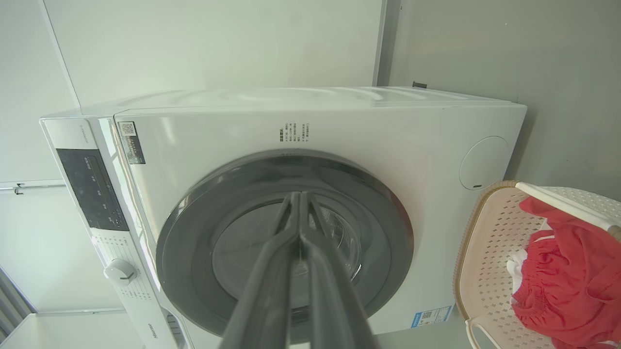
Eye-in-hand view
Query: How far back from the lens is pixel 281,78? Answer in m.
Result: Estimated at 0.912 meters.
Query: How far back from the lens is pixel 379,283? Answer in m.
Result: Estimated at 0.513 meters.
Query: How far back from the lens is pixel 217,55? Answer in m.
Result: Estimated at 0.854 meters.
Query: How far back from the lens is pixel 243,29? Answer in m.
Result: Estimated at 0.828 meters.
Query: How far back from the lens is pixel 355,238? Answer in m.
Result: Estimated at 0.477 meters.
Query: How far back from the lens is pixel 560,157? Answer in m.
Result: Estimated at 0.392 meters.
